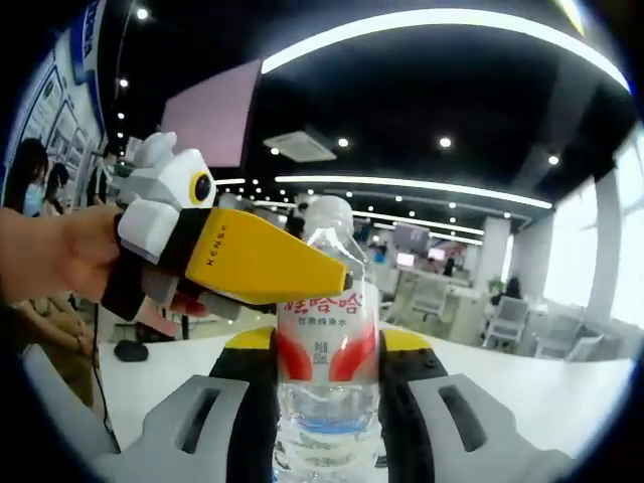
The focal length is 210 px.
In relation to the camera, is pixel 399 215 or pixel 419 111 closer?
pixel 419 111

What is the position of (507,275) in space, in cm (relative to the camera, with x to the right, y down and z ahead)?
(461.9, 97.6, 392.9)

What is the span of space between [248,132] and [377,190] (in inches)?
197.21

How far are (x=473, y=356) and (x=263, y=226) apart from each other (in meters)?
1.047

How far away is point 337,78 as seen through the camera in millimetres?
2046

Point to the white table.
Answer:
[564,403]

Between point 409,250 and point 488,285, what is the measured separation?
1533mm

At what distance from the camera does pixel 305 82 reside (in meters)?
2.176

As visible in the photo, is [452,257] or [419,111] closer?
[419,111]

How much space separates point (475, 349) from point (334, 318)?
1098mm

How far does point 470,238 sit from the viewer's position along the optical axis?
4.770 metres

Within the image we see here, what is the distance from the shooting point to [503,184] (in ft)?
10.023

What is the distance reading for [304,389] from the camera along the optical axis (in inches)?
2.96

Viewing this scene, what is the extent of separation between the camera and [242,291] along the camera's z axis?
71 millimetres

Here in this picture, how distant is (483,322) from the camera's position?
220.2cm

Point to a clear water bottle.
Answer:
(327, 302)

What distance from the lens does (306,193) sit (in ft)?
18.136

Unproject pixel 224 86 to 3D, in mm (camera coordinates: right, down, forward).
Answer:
(-318, -473, 490)

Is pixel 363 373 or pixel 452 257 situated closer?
pixel 363 373
